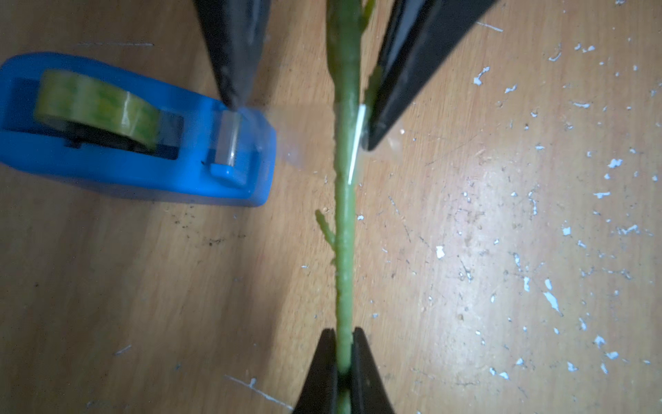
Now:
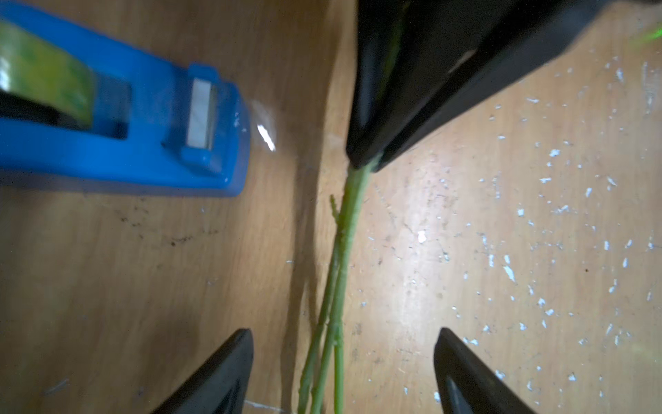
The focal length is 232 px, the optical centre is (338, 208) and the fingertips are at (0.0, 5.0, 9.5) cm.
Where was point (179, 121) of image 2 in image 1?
[214, 145]
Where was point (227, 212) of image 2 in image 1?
[253, 219]
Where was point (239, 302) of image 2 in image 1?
[259, 299]
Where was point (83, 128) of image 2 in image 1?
[150, 152]
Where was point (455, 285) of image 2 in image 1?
[479, 307]
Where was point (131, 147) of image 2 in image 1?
[181, 166]
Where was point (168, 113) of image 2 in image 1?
[207, 138]
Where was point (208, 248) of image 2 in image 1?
[237, 250]
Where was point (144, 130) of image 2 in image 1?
[190, 152]
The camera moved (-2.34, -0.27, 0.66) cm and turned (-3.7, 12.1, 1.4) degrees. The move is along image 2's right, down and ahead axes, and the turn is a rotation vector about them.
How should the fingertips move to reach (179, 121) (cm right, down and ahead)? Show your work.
In image 1: (214, 145)
Lens distortion: small
Without the rotation = (214, 145) rotated by (3.7, -12.1, -1.4) degrees = (136, 121)
Parallax in x = 136 - 179 = -43 px
Pixels from centre = 136 - 338 = -202 px
Depth = (focal length * move right - pixels from centre * move ahead) / parallax = (232 * (-2.34) - (-202) * 0.66) / (-43) = (-542.88 - (-133.32)) / (-43) = -409.56 / (-43) = 9.5 cm
Right of the camera ~ -6.6 cm
Down from the camera ~ -3.3 cm
From the fingertips = (right, down, depth) - fingertips = (-6.6, -3.3, 9.5) - (0.0, 5.0, 9.5) = (-6.6, -8.3, 0.0) cm
Between the fingers? no
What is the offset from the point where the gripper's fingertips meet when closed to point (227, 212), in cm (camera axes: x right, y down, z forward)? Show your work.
In image 1: (253, 219)
Lens distortion: small
Without the rotation = (253, 219) rotated by (3.7, -12.1, -1.4) degrees = (192, 207)
Parallax in x = 192 - 227 = -35 px
Pixels from centre = 192 - 338 = -146 px
Depth = (focal length * move right - pixels from centre * move ahead) / parallax = (232 * (-2.34) - (-146) * 0.66) / (-35) = (-542.88 - (-96.36)) / (-35) = -446.52 / (-35) = 12.8 cm
Right of the camera = (x - centre x) * depth / focal length = (227 - 338) * 12.8 / 232 = -6.1 cm
Down from the camera = (y - centre y) * depth / focal length = (212 - 208) * 12.8 / 232 = 0.2 cm
From the fingertips = (right, down, depth) - fingertips = (-6.1, 0.2, 12.8) - (0.0, 5.0, 9.5) = (-6.1, -4.8, 3.3) cm
Between the fingers? no
